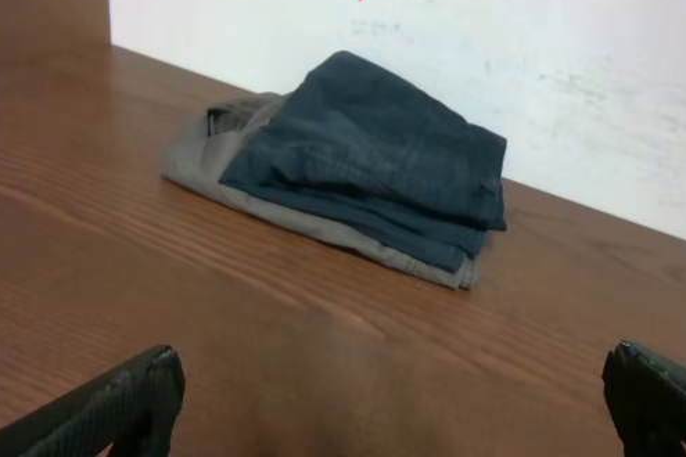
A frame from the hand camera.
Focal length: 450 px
[request] Compute the lateral displacement of the blue fabric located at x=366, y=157 from the center of the fingertips. In m, please.
[reply] left: 0.025
[request] How deep is the blue fabric relative to the fingertips, in the gripper's pointing direction (m)? Leave out the unit.
[reply] 0.301
